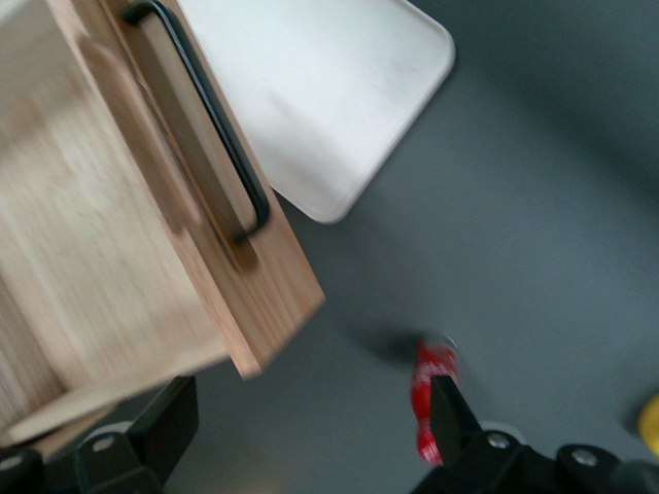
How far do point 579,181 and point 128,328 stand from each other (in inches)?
19.46

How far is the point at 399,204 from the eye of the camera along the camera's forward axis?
49.7 centimetres

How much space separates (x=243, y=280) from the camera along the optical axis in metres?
0.254

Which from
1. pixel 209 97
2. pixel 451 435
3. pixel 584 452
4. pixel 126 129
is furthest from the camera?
pixel 209 97

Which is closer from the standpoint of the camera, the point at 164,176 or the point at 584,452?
the point at 584,452

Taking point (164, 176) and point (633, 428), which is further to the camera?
point (633, 428)

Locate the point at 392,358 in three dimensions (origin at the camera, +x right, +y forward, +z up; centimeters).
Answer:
(8.0, 54.7, -15.4)

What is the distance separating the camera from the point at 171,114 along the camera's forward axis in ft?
0.828

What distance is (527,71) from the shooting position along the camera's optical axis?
42.7 centimetres

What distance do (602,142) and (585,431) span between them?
1.174 feet

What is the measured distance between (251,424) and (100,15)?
0.590 metres

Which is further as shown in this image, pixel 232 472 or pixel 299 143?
pixel 232 472

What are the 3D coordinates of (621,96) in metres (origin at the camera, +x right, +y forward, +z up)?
(0.300, 0.411, 0.158)

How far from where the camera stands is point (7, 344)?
1.287 feet

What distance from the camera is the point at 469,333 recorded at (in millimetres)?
511

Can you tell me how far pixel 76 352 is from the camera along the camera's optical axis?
398 mm

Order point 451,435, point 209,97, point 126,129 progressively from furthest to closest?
1. point 209,97
2. point 126,129
3. point 451,435

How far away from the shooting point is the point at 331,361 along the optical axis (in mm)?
574

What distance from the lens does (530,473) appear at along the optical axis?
90 mm

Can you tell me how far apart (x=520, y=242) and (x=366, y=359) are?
257mm

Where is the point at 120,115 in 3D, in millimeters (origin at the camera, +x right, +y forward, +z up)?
(-112, 207, 69)

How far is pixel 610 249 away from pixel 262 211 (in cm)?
40.7

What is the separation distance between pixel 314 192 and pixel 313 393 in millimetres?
300
